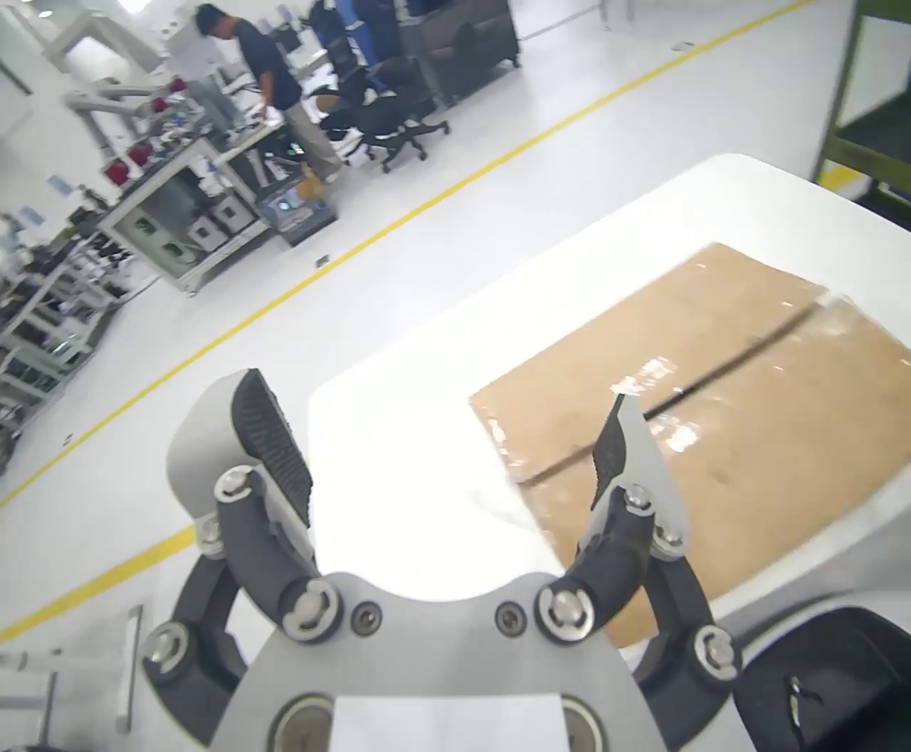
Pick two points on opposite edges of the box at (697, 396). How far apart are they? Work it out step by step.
True size ≈ 24.0 cm
Endpoints: (633, 294), (793, 548)
Size in pixels = √((793 - 633)² + (548 - 294)²) = 300 px
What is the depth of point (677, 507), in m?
0.086
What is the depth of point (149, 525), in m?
1.737
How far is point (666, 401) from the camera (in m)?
0.279
